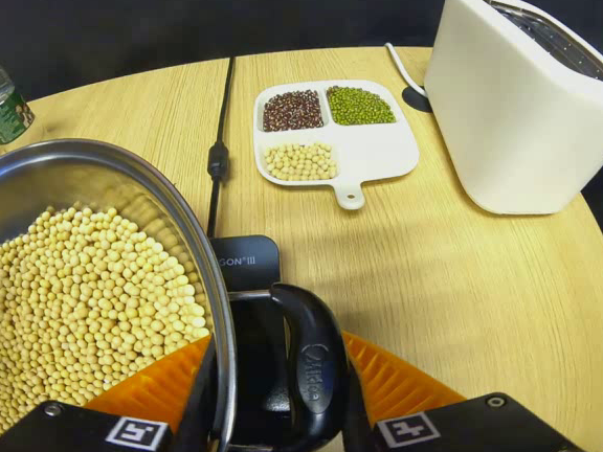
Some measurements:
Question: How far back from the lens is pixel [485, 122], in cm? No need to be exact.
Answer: 23 centimeters.

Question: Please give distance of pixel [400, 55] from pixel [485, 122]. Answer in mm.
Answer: 242 millimeters.

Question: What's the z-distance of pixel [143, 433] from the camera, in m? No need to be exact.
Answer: 0.06 meters.

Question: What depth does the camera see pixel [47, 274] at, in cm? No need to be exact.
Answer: 17 centimeters.

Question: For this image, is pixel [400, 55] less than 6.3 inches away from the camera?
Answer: No.

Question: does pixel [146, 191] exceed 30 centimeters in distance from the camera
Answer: No.

